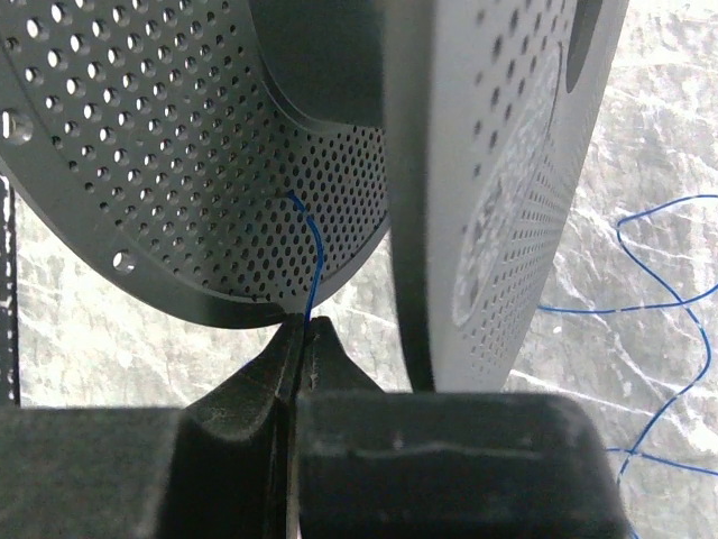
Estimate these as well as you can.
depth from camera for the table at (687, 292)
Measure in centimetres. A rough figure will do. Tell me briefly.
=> The depth of the table at (687, 292) is 31 cm.
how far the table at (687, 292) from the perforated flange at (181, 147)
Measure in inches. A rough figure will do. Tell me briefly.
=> Straight-line distance, the table at (687, 292) to the perforated flange at (181, 147): 12 in.
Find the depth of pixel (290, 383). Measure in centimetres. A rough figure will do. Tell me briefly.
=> From the viewpoint of this photo, pixel (290, 383) is 9 cm away.
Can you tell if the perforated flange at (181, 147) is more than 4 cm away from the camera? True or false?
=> True
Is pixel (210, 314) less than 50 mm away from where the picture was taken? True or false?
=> False
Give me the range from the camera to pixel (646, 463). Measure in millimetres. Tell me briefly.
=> The range from the camera to pixel (646, 463) is 305 mm.
